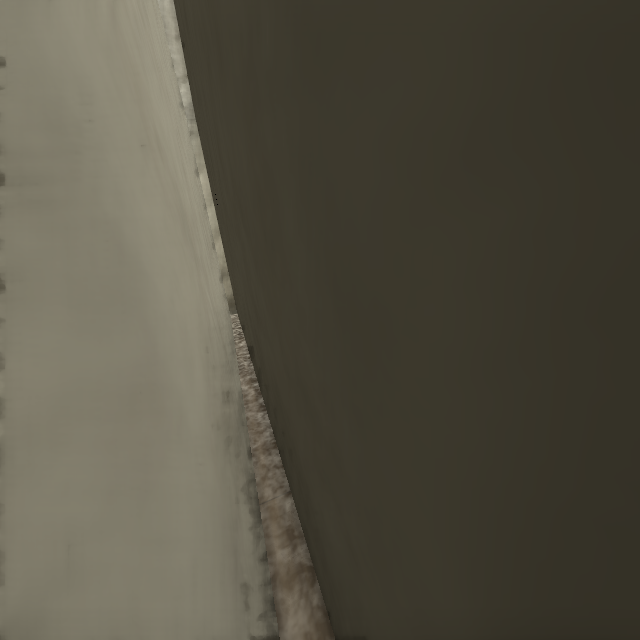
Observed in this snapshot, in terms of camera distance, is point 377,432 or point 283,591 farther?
point 283,591

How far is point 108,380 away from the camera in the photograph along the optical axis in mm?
86

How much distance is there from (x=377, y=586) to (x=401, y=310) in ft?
0.689

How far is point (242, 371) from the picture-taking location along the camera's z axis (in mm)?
1702

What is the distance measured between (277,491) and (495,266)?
37.23 inches

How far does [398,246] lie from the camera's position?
81mm

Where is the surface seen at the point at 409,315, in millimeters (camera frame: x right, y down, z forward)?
(30, -2, 83)

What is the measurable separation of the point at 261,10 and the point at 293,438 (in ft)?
1.648

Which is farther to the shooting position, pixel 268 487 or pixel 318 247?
pixel 268 487

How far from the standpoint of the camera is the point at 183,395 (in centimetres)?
17.7

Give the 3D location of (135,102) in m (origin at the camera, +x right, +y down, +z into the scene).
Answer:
(-0.174, -0.205, 0.232)

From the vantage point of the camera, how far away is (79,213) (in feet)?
0.298

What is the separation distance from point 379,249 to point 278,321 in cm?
26.0

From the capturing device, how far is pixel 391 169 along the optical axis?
7.7cm

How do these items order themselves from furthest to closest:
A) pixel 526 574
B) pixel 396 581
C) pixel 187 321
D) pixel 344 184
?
pixel 187 321, pixel 396 581, pixel 344 184, pixel 526 574

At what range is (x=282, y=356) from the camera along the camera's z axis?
0.368m

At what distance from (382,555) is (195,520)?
0.115 m

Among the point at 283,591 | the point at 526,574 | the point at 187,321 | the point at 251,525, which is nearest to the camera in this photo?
the point at 526,574

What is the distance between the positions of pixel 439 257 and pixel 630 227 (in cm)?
3.4

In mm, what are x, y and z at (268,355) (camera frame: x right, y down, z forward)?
(-118, 81, 564)

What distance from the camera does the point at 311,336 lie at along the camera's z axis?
200mm

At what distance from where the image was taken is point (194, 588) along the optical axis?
0.398ft

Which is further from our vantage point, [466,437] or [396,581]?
[396,581]
